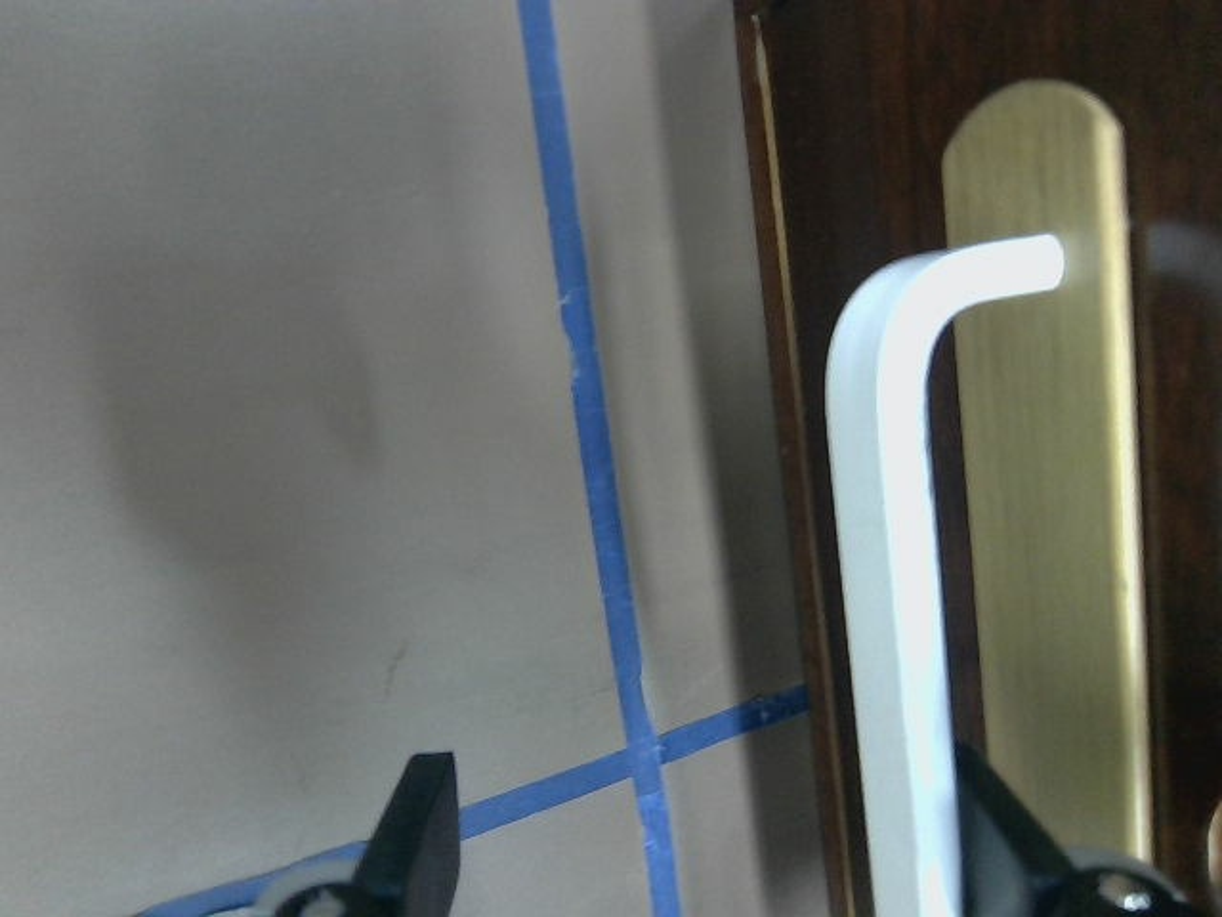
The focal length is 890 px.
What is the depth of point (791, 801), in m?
0.310
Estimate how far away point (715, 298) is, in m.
0.279
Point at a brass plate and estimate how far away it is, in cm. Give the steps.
Pixel: (1033, 163)
Edge pixels: (1029, 83), (1070, 842)
Size in pixels = sqrt((1070 - 1029)^2 + (842 - 83)^2) = 760 px
Physical size: about 14.0 cm
Depth = focal length * physical size / size in pixels = 890 * 14.0 / 760 = 16.4 cm
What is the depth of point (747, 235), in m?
0.282
